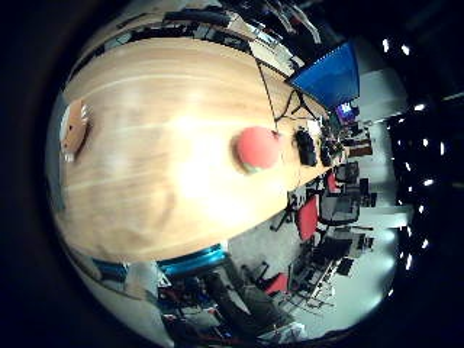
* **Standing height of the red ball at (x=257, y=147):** 9.5 cm
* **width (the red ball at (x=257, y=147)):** 11.2 cm
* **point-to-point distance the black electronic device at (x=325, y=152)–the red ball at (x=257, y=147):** 80.9 cm
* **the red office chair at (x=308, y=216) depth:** 99.2 cm
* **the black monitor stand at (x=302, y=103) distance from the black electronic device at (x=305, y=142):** 36.9 cm
